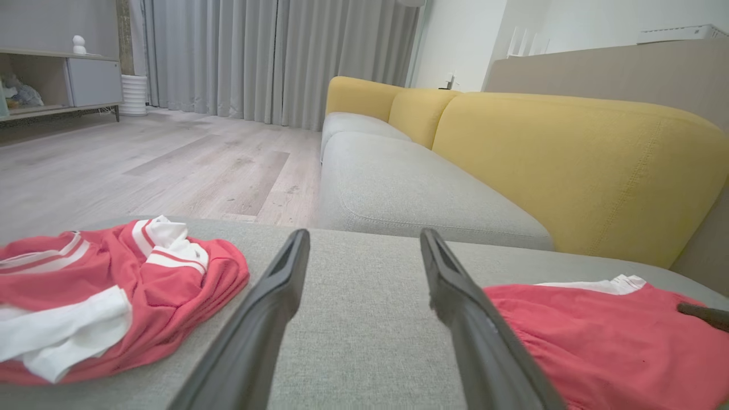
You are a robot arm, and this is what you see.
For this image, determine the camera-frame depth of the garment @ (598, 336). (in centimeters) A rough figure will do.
24 cm.
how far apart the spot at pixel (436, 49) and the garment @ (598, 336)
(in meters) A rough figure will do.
Around 2.96 m.
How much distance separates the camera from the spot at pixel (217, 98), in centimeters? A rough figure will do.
Depth: 331 cm.
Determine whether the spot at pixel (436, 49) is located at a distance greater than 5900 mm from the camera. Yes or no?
no
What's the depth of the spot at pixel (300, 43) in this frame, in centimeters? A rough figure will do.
I'd estimate 320 cm.
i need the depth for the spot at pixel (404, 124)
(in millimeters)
2198 mm from the camera.
